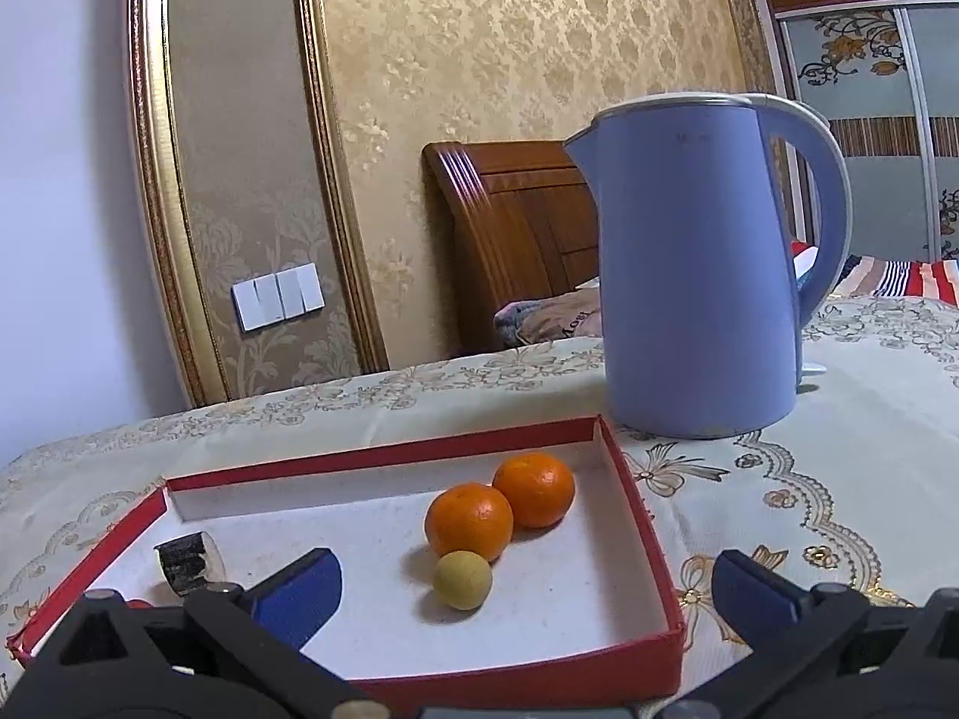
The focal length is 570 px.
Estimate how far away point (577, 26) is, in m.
1.501
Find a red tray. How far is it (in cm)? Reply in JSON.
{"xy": [527, 683], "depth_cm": 17.2}
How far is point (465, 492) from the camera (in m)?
0.273
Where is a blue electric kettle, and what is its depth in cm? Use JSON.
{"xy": [702, 263], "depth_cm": 34.7}
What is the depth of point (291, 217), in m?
0.984
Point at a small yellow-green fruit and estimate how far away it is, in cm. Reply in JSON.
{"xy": [463, 580], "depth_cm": 23.7}
